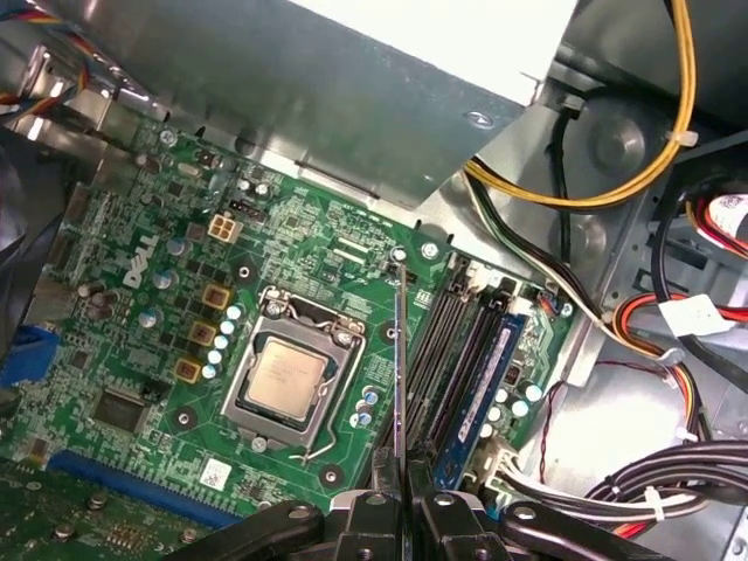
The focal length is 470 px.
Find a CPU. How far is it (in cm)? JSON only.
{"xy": [285, 380], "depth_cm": 21.4}
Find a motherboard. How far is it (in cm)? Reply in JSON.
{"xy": [140, 270], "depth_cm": 21.6}
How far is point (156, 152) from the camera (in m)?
0.21
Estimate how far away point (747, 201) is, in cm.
16.6
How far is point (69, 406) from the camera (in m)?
0.22
